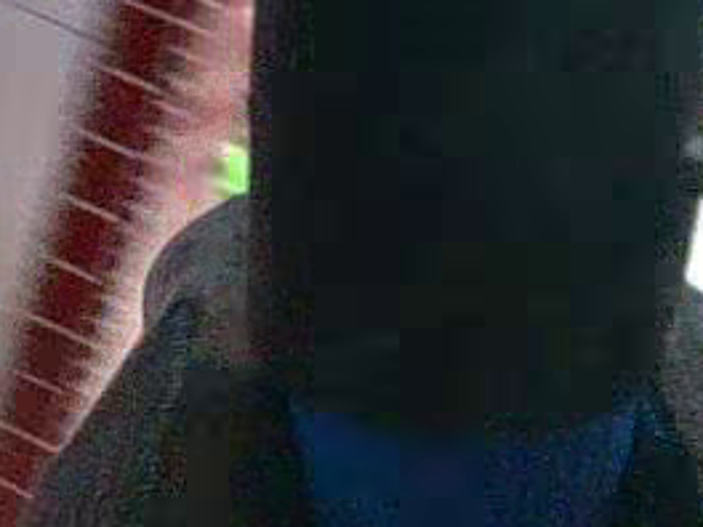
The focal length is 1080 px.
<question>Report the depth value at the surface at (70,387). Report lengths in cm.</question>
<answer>About 77.0 centimetres</answer>
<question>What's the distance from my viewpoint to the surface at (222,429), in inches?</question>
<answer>About 2.5 inches</answer>
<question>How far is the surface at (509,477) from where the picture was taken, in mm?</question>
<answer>About 61 millimetres</answer>
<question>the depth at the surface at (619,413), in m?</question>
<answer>About 0.062 metres</answer>
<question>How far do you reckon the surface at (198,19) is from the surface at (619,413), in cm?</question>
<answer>About 67.3 centimetres</answer>
